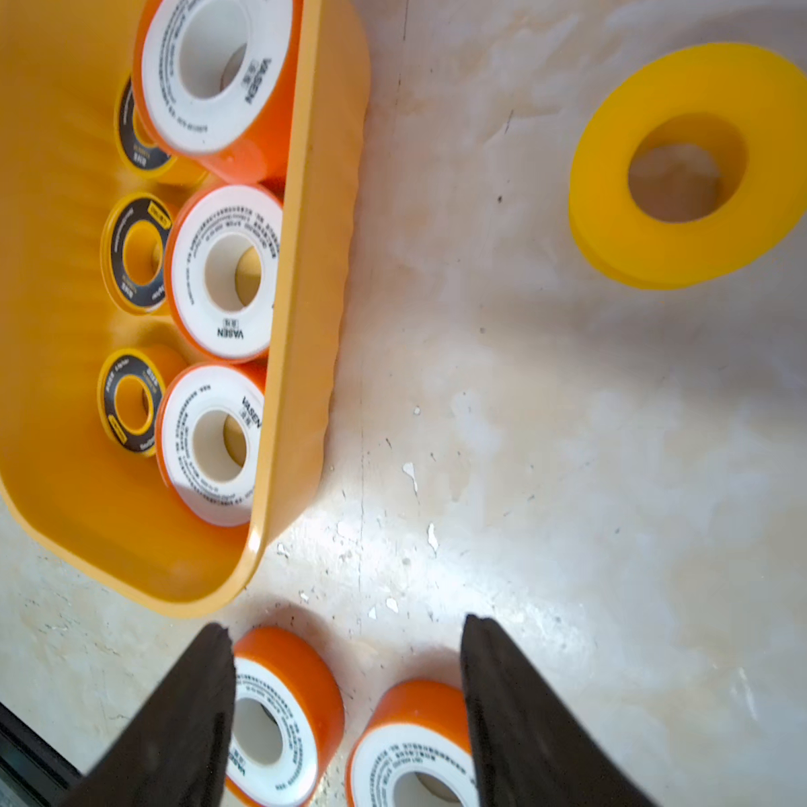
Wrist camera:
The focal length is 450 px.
gripper cam: up or down to line up with the plain yellow spool located at (728, 99)? Tell me briefly.
Answer:
It has to go up to point at the plain yellow spool located at (728, 99).
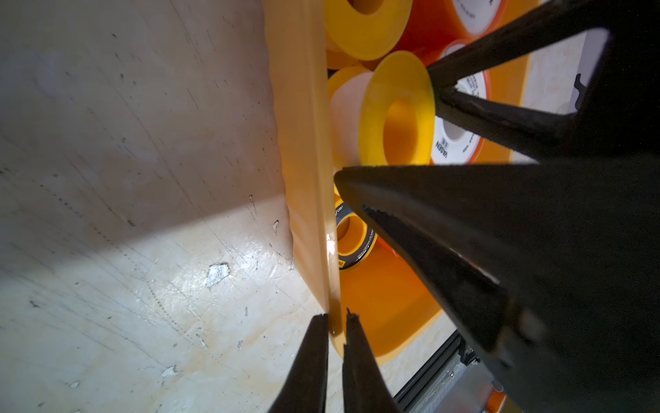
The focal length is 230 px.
gripper cam: up or down to line up with the plain yellow spool located at (365, 26)? Tell me briefly.
Answer:
It has to go up to point at the plain yellow spool located at (365, 26).
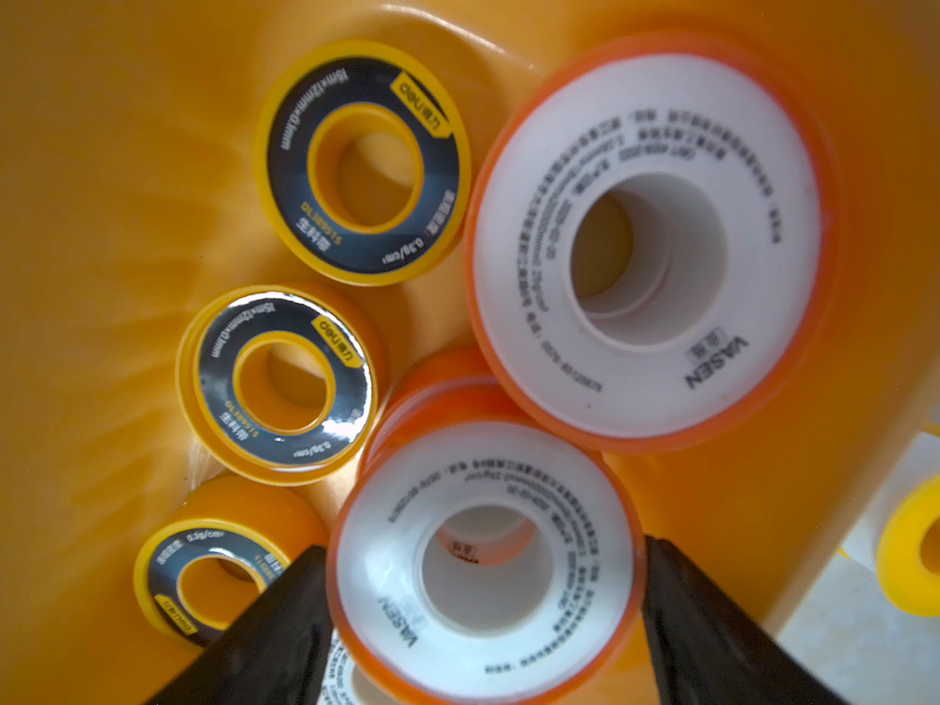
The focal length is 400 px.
gripper cam: up or down to line up with the orange-rimmed white-faced spool located at (671, 126)? Tell me briefly.
Answer:
It has to go up to point at the orange-rimmed white-faced spool located at (671, 126).
